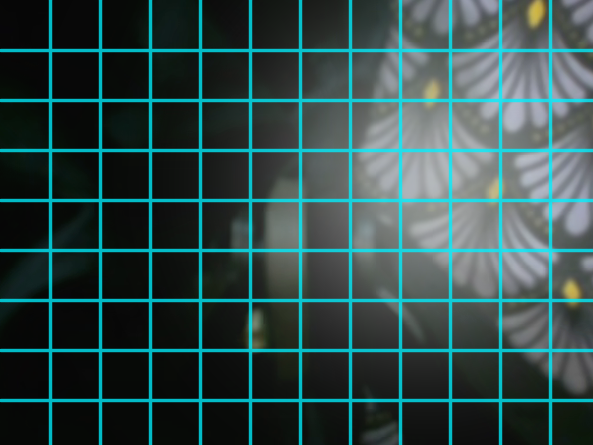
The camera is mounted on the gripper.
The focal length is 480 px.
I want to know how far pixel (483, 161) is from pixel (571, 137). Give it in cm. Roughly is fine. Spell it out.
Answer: Two centimetres.
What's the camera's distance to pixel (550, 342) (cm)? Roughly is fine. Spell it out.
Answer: Ten centimetres.
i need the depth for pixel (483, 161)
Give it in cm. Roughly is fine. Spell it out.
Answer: Ten centimetres.
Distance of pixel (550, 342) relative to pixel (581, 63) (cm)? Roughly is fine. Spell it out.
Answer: Six centimetres.
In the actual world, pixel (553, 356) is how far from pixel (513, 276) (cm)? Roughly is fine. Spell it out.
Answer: Two centimetres.
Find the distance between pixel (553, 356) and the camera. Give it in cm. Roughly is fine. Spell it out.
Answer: Ten centimetres.
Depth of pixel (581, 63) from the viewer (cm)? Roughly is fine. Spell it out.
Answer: Nine centimetres.
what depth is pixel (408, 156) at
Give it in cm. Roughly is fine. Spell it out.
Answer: Ten centimetres.
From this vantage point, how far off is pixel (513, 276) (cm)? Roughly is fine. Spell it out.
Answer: Ten centimetres.
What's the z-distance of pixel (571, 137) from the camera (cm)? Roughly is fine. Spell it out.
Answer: Ten centimetres.
